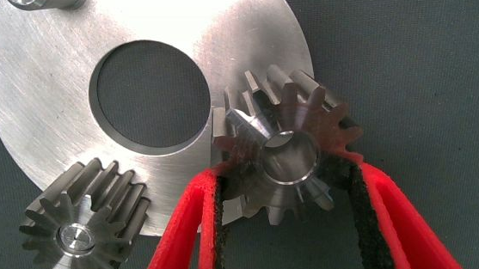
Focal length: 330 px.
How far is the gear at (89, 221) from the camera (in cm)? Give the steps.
True size ~ 3.9 cm
Endpoints: (47, 187), (128, 253)
Apparent size = sqrt((128 - 47)**2 + (253 - 187)**2) = 104 px
Depth = focal length * true size / apparent size = 330 * 3.9 / 104 = 12.4 cm
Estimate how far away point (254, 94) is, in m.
0.091
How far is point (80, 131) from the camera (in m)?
0.135
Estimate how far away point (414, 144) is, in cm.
14.9
